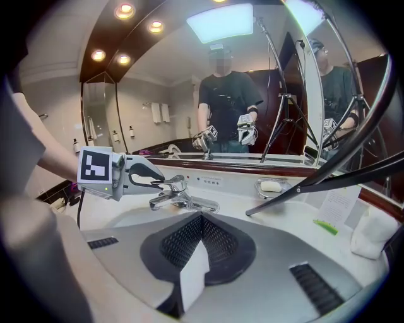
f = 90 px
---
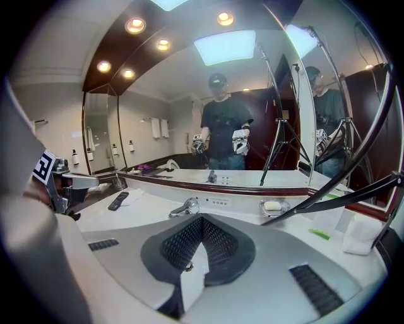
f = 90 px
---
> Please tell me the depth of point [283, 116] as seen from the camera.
Approx. 43.2 centimetres.
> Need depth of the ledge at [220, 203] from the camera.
Approx. 39.3 centimetres.
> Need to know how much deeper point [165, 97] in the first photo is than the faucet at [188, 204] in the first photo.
Approx. 133.9 centimetres.
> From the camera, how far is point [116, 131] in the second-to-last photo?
Approx. 104.3 centimetres.
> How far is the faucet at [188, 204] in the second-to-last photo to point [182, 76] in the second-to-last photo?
Approx. 227.7 centimetres.
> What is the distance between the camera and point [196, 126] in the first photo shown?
Approx. 185.8 centimetres.
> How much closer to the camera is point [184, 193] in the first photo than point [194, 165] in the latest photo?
182.1 centimetres.
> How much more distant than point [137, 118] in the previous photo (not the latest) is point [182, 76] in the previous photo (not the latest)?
Approx. 23.6 centimetres.
